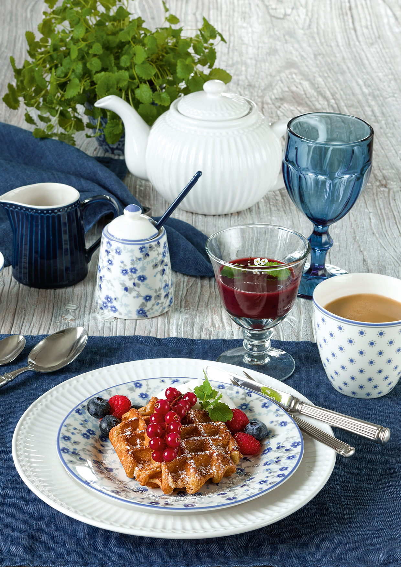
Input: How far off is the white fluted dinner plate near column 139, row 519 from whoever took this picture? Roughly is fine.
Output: About 70 cm.
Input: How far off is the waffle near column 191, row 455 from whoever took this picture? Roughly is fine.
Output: About 75 cm.
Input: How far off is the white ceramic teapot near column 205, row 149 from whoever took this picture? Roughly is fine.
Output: About 116 cm.
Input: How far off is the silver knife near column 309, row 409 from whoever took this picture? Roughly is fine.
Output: About 80 cm.
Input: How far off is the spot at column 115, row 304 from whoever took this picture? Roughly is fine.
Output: About 100 cm.
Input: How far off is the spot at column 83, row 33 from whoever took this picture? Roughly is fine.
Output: About 122 cm.
